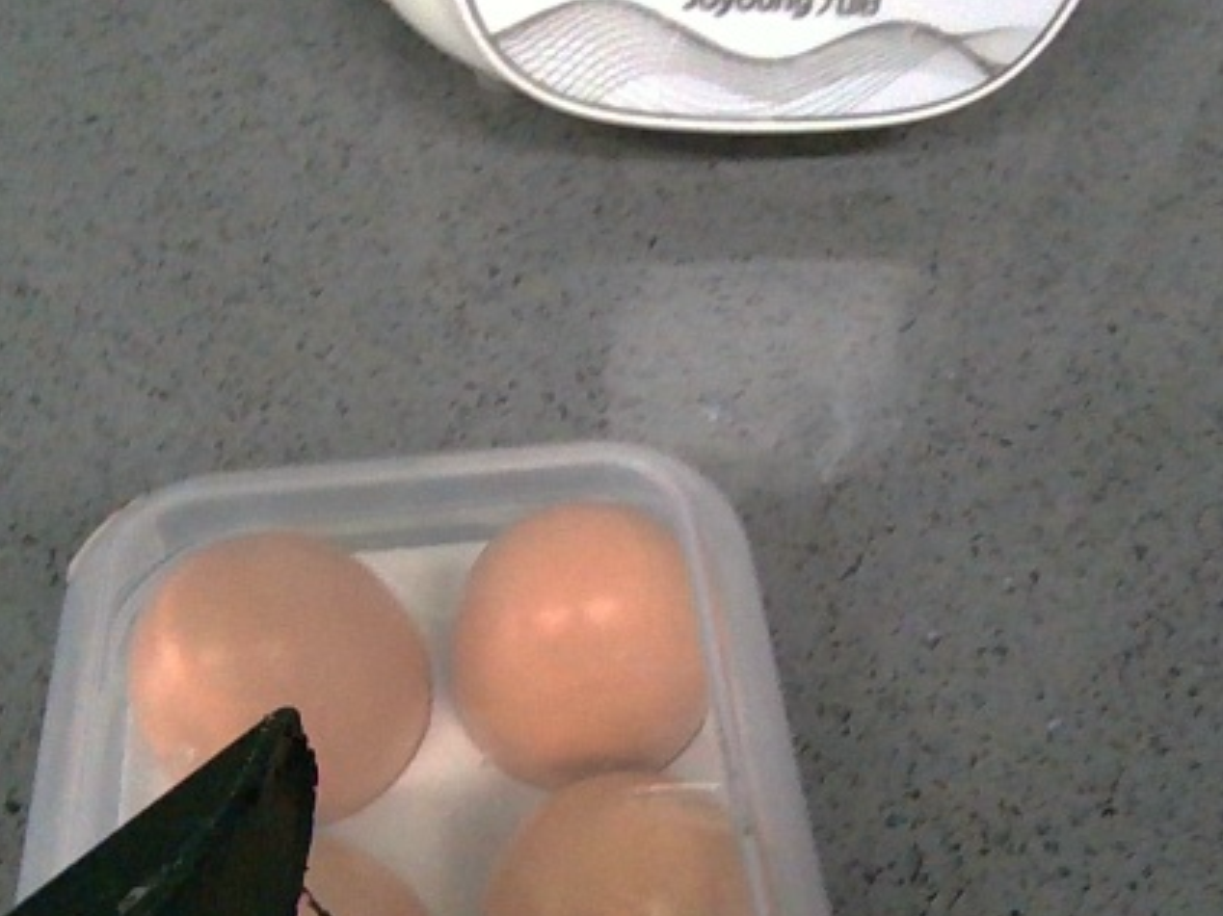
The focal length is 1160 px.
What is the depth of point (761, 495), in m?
0.25
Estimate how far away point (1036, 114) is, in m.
0.34
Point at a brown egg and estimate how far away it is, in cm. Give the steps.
Pixel: (264, 622)
Opposite edges: (136, 625), (427, 710)
Size in the image = sqrt((427 - 136)^2 + (710 - 625)^2) = 303 px
Physical size ≈ 4.2 cm
Distance from the camera = focal length * physical size / size in the image = 1160 * 4.2 / 303 = 16.1 cm
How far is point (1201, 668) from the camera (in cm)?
23.8
